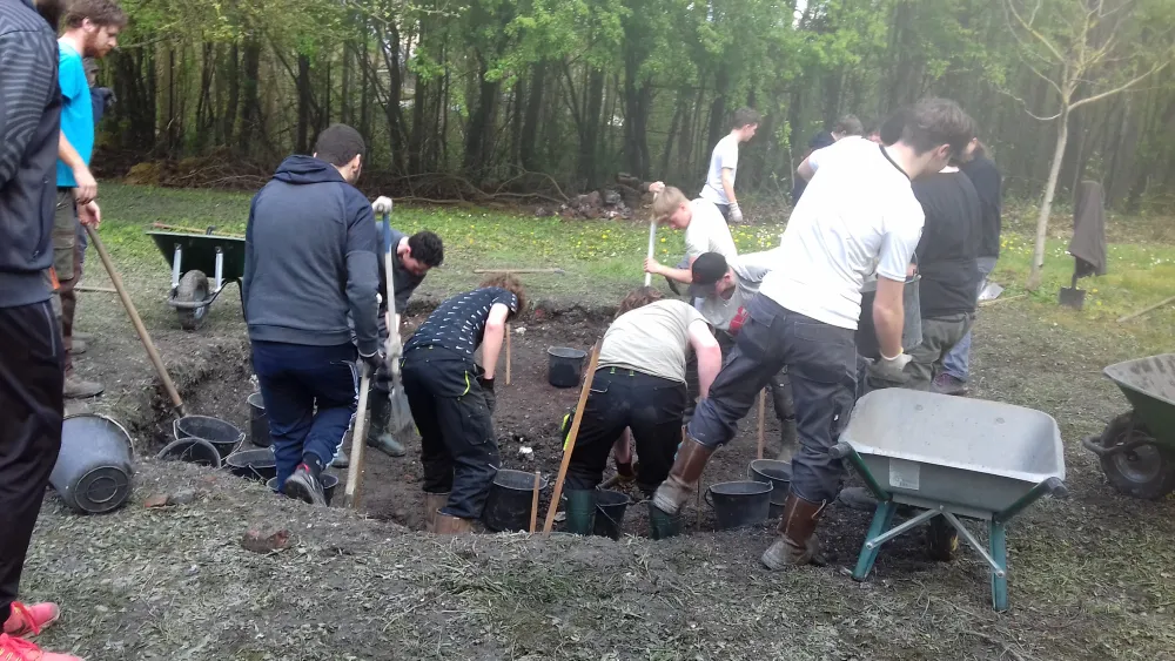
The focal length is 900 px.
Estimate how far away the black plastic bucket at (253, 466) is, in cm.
475.0
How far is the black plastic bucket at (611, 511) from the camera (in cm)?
448.0
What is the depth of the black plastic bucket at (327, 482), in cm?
440.2
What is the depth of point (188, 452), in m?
4.75
